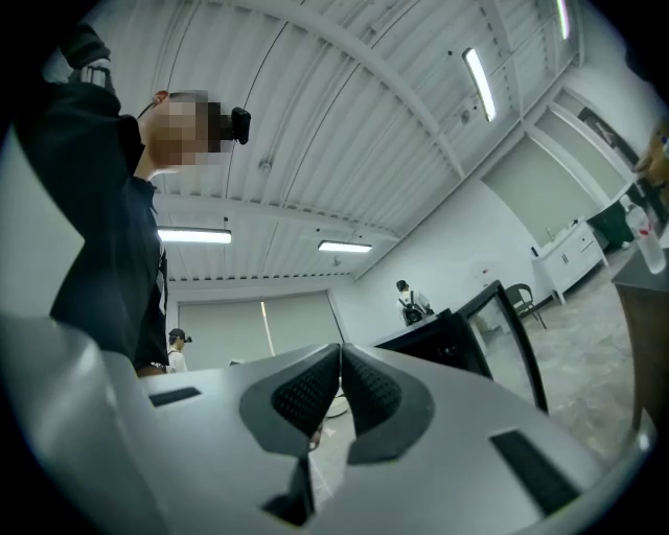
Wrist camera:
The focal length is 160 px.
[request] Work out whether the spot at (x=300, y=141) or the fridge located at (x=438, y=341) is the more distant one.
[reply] spot at (x=300, y=141)
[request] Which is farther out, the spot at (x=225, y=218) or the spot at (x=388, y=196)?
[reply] spot at (x=388, y=196)
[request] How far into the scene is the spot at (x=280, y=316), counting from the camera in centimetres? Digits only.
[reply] 319
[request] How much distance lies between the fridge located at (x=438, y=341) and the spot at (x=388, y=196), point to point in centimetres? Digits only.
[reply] 245
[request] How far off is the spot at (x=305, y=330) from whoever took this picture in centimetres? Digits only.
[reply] 329
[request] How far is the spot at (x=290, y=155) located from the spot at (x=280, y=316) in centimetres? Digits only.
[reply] 295
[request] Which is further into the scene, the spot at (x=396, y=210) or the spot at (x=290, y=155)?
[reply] spot at (x=396, y=210)
